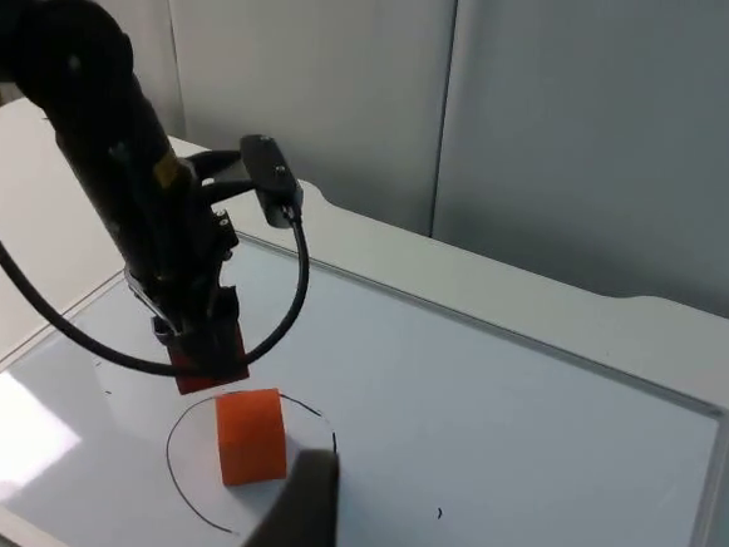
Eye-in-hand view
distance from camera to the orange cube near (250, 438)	55.0 centimeters
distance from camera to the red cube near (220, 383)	51.7 centimeters
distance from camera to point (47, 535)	54.3 centimeters
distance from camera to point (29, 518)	55.3 centimeters
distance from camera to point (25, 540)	54.0 centimeters
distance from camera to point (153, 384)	65.9 centimeters
